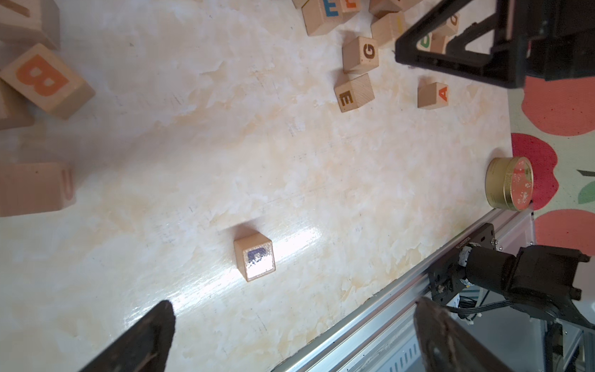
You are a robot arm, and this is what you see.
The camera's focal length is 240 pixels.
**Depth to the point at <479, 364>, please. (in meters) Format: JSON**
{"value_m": 0.065}

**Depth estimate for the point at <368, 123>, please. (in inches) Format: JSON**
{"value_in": 12.3}

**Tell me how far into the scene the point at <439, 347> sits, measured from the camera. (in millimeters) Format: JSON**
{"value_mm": 82}

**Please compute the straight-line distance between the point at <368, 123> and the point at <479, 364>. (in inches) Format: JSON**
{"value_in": 11.0}

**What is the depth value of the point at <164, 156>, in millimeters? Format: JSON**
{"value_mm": 200}

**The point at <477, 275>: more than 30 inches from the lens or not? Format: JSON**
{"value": false}

